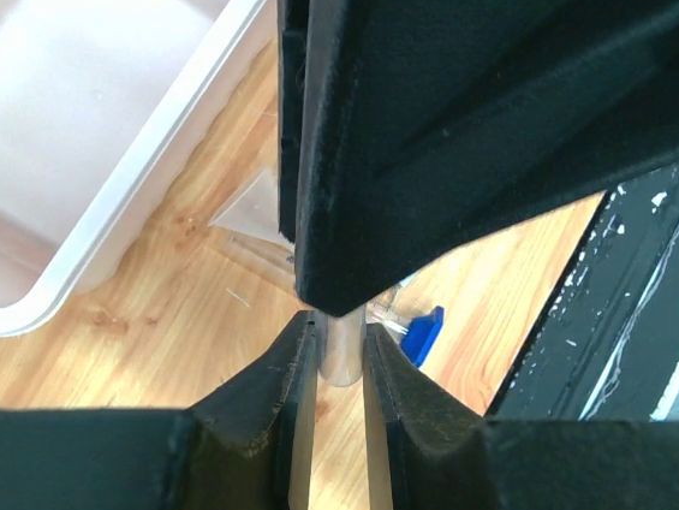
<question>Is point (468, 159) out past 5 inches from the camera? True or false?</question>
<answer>False</answer>
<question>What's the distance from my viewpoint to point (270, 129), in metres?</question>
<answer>0.405 metres, roughly.</answer>
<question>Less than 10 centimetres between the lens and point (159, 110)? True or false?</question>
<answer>False</answer>
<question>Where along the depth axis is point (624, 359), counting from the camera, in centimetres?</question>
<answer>41.8 centimetres from the camera.</answer>
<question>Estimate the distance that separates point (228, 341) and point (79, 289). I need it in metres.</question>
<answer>Best guess: 0.109 metres.</answer>
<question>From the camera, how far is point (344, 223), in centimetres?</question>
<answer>Its depth is about 8.2 centimetres.</answer>
